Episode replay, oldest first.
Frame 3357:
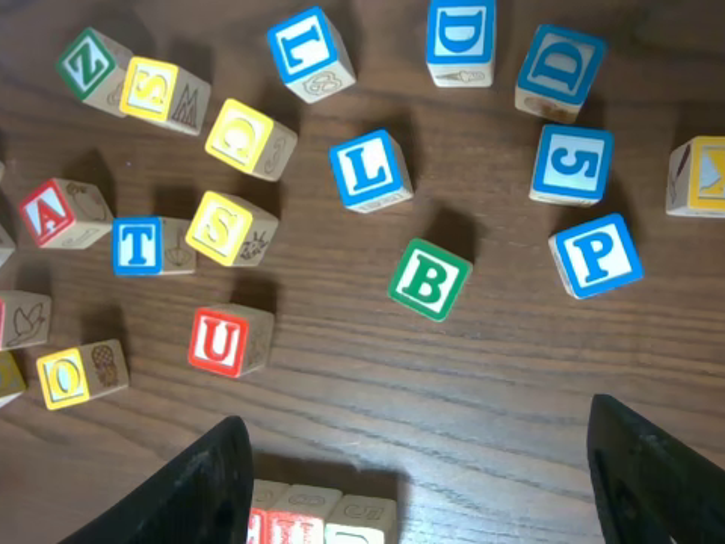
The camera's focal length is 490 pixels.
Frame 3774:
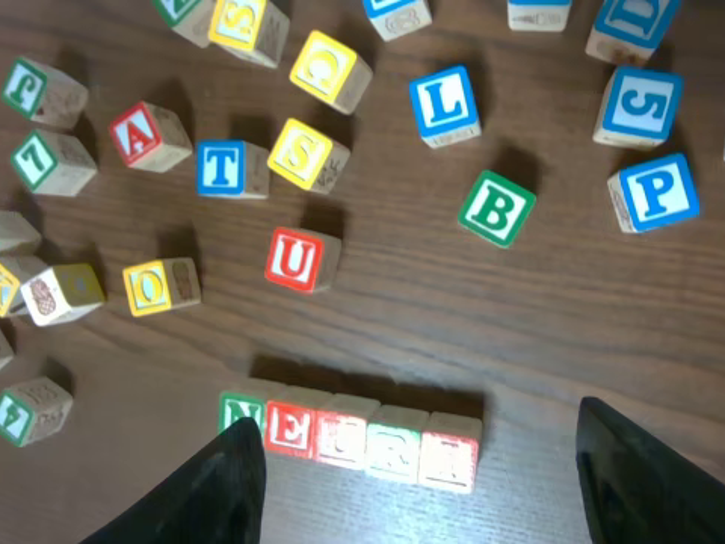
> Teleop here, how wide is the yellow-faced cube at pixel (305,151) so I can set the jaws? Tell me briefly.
The width of the yellow-faced cube at pixel (305,151) is 1.6 inches.
